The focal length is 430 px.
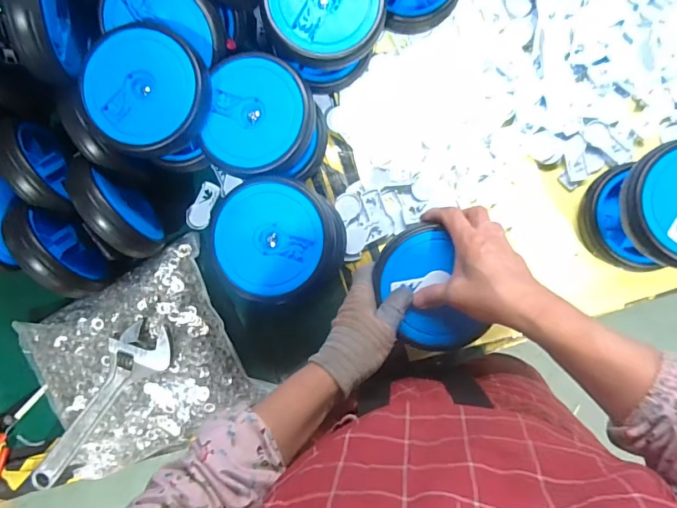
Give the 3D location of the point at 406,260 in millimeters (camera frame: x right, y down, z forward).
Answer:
(70, 7, 445)

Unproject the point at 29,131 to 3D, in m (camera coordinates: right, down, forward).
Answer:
(-0.367, -0.145, 0.510)

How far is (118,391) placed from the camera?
1.702ft

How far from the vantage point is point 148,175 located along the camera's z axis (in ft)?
1.741

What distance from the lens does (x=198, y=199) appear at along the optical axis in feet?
1.903

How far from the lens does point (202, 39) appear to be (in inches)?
18.20

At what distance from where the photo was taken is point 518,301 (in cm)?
34.9

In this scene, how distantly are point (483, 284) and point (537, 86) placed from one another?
324 mm

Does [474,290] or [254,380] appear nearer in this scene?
[474,290]

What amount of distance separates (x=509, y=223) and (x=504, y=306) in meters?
0.237

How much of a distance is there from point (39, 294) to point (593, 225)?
732 millimetres

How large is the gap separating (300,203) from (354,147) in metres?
0.174

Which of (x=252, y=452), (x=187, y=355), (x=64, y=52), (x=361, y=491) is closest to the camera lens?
(x=361, y=491)

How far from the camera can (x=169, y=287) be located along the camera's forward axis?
533 millimetres

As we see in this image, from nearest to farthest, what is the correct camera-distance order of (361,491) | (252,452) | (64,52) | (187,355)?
(361,491) → (252,452) → (64,52) → (187,355)

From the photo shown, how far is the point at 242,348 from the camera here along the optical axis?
0.560 meters

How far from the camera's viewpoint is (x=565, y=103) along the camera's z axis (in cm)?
54.8

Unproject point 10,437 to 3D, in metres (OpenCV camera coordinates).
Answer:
(-0.444, 0.249, 0.582)

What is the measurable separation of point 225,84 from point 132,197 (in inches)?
7.34

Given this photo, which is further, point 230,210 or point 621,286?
point 621,286

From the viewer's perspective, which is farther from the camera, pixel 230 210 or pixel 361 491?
pixel 230 210

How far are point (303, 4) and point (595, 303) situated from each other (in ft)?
1.636

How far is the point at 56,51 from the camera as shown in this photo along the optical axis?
1.391ft
